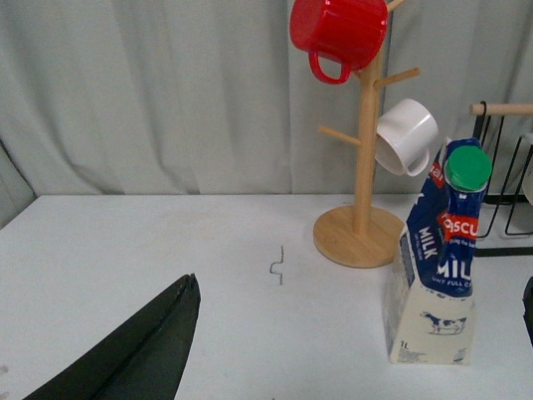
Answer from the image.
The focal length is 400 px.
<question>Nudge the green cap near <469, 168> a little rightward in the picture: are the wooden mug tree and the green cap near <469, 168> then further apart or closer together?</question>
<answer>further apart</answer>
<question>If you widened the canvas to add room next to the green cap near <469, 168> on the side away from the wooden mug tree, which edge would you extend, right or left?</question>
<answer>right</answer>
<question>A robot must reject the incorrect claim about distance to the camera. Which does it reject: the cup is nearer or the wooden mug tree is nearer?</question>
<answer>the wooden mug tree is nearer</answer>
